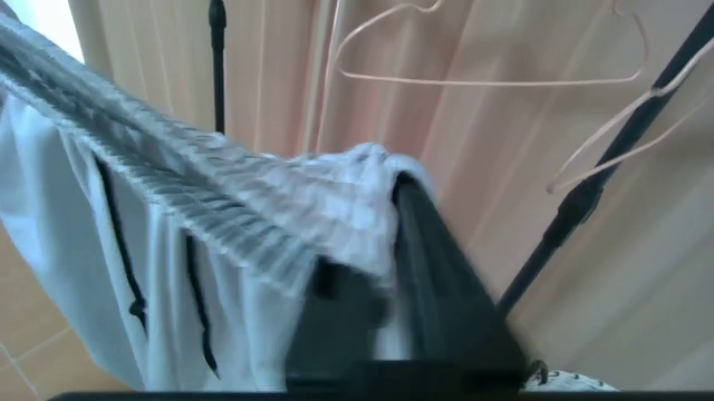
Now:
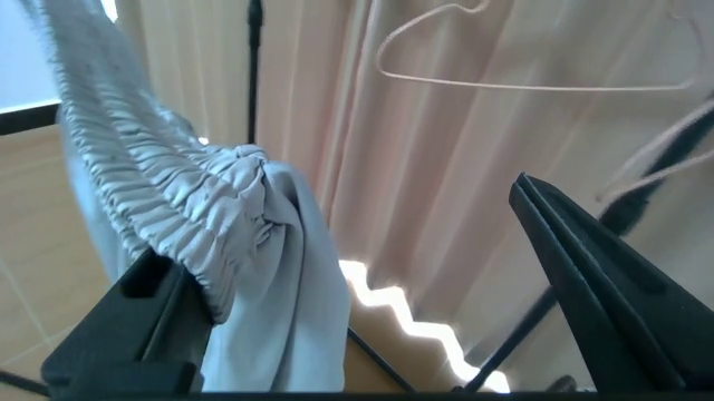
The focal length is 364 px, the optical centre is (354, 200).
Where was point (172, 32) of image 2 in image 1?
[133, 35]
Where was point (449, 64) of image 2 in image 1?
[414, 61]
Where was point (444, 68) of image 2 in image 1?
[410, 65]
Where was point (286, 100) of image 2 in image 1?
[255, 102]
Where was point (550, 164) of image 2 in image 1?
[515, 156]
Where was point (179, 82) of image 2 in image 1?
[143, 86]
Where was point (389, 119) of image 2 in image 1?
[359, 117]
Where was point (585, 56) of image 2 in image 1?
[542, 51]
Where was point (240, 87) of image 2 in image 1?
[207, 89]
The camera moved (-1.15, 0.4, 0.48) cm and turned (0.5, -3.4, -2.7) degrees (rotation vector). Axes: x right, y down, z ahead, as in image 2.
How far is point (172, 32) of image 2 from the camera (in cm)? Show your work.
In image 1: (133, 35)
Lens distortion: small
Corrected for the turn = (133, 35) rotated by (-0.5, 3.4, 2.7) degrees = (170, 35)
Disparity in y = 35 - 32 = 3 px, too small to triangulate
Depth by eye ≈ 121.0 cm
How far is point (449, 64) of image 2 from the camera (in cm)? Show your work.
In image 1: (414, 61)
Lens distortion: small
Corrected for the turn = (414, 61) rotated by (-0.5, 3.4, 2.7) degrees = (443, 66)
Disparity in x = 443 - 449 = -6 px, too small to triangulate
Depth by eye ≈ 78.4 cm
